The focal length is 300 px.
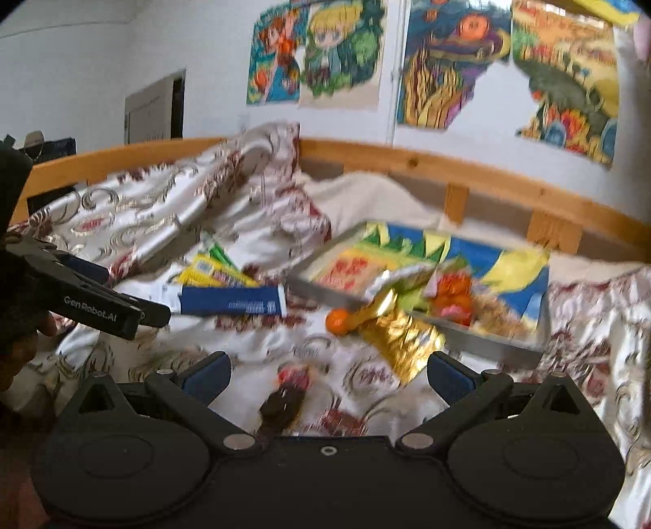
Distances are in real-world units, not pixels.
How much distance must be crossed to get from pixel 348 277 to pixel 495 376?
355 millimetres

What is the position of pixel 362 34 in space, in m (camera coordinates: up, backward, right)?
(0.658, -0.609, 0.088)

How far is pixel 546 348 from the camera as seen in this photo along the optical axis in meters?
0.262

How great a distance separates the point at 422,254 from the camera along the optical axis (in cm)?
53.1

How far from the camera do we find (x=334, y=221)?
60.4 centimetres

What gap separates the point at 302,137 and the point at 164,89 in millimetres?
970

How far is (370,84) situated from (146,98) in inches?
54.63

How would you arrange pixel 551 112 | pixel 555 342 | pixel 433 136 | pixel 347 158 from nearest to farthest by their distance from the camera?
pixel 555 342, pixel 551 112, pixel 433 136, pixel 347 158

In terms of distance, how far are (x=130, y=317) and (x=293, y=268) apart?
31.1 cm

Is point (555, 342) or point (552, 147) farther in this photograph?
point (552, 147)

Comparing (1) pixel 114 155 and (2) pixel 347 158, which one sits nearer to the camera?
(1) pixel 114 155

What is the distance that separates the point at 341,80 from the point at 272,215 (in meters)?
0.466

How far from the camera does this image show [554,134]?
18.18 inches

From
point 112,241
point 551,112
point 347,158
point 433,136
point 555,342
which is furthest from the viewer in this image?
point 347,158

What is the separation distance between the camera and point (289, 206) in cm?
57.3

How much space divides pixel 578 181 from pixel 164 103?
1.632 metres

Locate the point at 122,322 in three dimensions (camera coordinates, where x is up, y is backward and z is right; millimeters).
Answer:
(-23, -143, -117)

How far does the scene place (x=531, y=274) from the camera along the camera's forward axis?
16.54 inches

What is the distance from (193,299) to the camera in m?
0.354

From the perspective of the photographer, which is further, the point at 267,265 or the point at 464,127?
the point at 464,127

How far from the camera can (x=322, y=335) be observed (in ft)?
1.185

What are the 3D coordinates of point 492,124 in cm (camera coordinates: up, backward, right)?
(34.9, -53.9, 36.2)

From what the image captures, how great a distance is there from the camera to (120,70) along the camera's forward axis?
4.651ft
